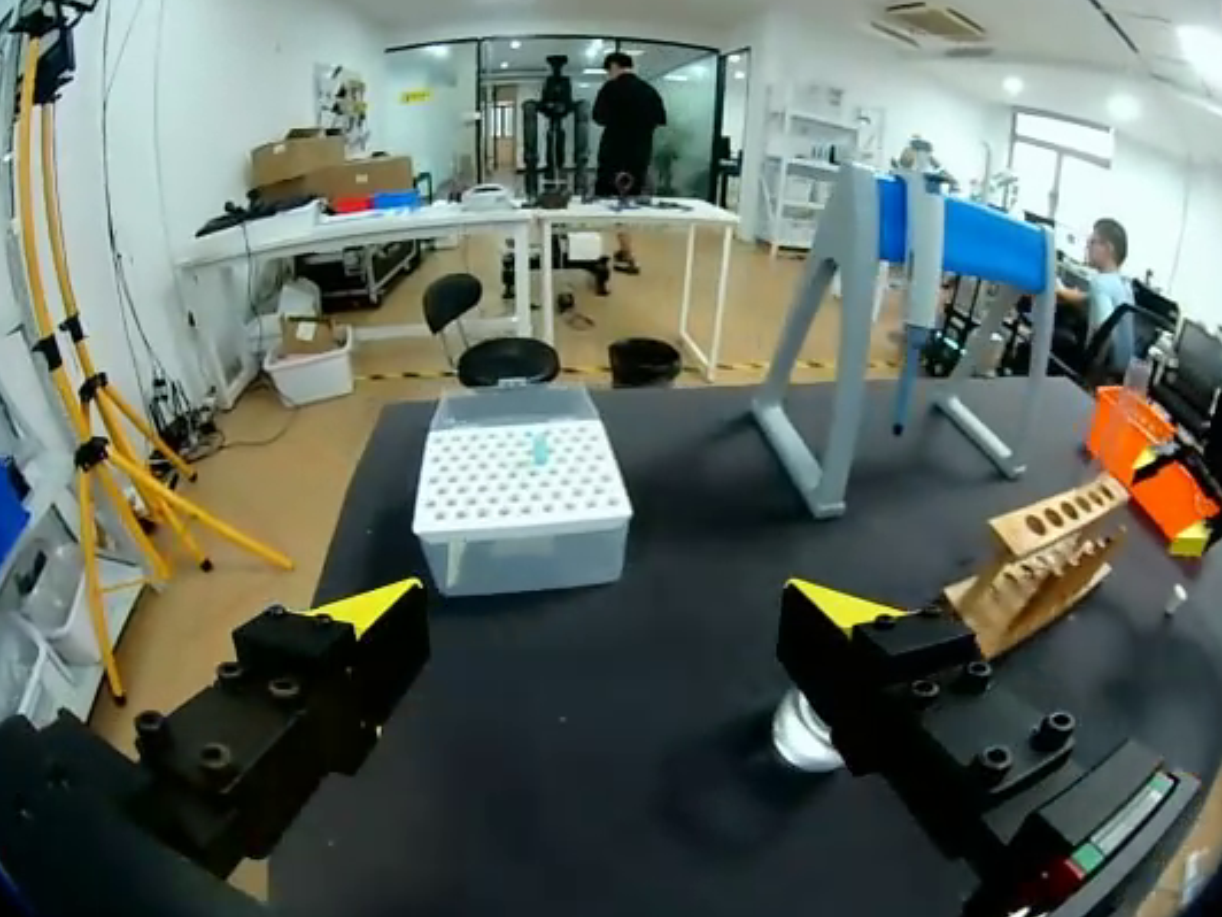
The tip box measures 13 centimeters across.
